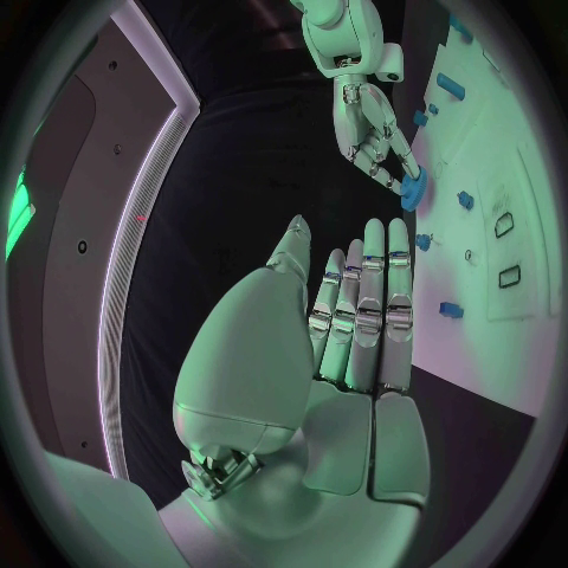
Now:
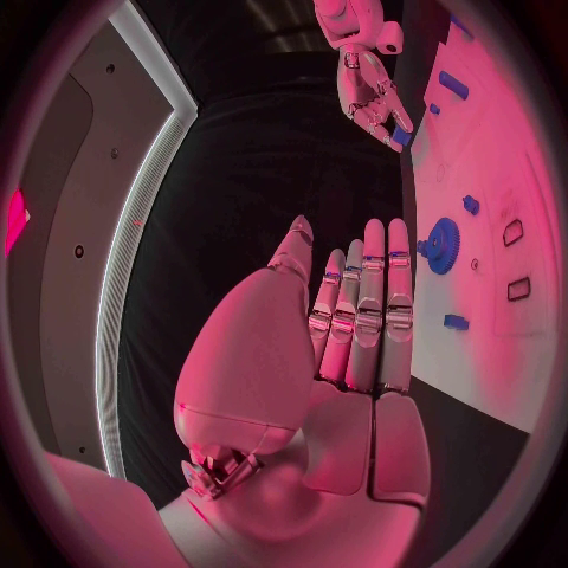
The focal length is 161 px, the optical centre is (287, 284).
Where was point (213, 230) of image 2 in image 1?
[216, 225]
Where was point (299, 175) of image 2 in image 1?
[302, 172]
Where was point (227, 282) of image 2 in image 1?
[230, 276]
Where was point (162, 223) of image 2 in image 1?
[165, 218]
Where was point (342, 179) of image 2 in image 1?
[343, 176]
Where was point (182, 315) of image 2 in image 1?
[185, 309]
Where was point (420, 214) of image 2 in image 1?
[419, 210]
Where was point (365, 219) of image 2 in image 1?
[364, 218]
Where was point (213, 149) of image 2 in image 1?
[216, 146]
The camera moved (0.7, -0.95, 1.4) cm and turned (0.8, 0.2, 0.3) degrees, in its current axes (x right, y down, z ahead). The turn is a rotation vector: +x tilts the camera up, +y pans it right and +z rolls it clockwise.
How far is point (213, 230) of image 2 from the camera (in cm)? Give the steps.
Same point in image 1: (216, 225)
Lens distortion: too large to triangulate
Depth by eye ≈ 72.2 cm
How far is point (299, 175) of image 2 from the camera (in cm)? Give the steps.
Same point in image 1: (302, 172)
Lens distortion: too large to triangulate
Depth by eye ≈ 67.3 cm
